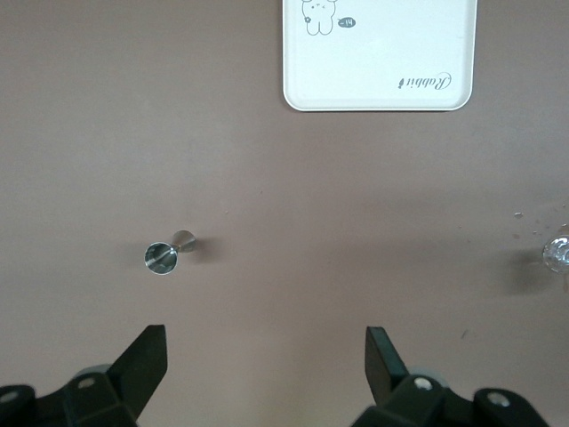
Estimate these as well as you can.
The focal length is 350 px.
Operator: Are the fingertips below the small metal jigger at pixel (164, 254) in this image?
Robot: Yes.
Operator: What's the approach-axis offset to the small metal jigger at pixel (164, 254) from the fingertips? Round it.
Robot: 33 centimeters forward.
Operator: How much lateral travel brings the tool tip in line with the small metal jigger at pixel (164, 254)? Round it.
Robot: 17 centimeters left, roughly.
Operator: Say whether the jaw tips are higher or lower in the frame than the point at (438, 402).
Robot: The jaw tips are higher in the frame.
